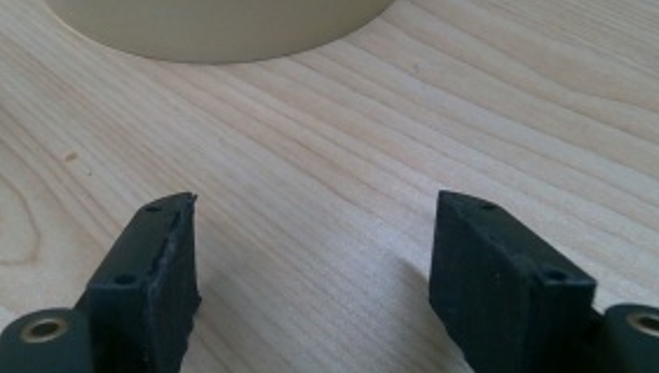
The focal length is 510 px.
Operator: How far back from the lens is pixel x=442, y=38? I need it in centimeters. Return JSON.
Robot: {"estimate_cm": 15.5}
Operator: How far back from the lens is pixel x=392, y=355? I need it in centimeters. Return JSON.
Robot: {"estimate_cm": 10.4}
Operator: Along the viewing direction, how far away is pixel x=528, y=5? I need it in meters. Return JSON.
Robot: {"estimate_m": 0.166}
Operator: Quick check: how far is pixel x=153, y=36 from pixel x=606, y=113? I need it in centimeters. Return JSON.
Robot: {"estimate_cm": 12.3}
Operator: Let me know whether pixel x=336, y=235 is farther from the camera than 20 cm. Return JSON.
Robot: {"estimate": false}
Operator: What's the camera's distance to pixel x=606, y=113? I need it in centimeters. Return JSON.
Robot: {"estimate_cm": 14.5}
